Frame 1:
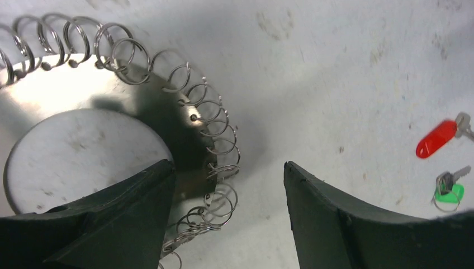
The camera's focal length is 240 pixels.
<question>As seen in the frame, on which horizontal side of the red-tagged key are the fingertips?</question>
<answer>left</answer>
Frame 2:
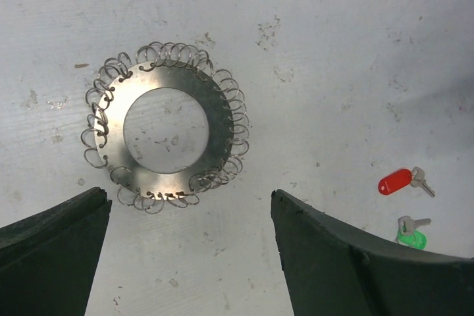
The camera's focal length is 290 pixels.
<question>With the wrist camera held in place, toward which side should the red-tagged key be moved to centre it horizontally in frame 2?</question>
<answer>left</answer>
